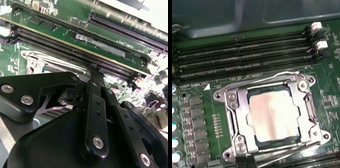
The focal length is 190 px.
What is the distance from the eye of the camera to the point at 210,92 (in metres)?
0.178

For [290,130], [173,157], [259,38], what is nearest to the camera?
[173,157]

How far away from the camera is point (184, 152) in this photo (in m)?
0.161

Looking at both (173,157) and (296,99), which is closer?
(173,157)

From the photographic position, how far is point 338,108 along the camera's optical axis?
0.637ft

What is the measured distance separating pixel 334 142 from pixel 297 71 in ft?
0.250

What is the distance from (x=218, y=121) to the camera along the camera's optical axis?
0.566 ft

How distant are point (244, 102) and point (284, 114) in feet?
0.126

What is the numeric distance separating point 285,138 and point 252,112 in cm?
3.9

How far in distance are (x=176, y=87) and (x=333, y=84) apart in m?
0.157

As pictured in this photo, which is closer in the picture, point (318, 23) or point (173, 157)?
point (173, 157)

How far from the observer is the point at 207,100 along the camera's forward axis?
0.577ft

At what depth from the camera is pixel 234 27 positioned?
0.192 metres

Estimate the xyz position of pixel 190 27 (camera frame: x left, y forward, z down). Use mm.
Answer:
(63, 177, -55)

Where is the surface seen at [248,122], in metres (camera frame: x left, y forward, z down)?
(0.007, 0.171, 0.035)

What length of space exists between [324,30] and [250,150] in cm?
14.9

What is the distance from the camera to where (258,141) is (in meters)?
0.170

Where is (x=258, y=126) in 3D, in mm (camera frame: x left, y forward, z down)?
(-2, 170, 38)

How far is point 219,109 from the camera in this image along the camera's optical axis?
17.6 cm

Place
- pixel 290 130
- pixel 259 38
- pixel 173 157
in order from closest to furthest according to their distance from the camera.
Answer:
1. pixel 173 157
2. pixel 290 130
3. pixel 259 38

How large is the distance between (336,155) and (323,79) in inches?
2.86

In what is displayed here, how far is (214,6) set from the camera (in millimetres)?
157

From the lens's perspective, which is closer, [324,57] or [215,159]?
[215,159]
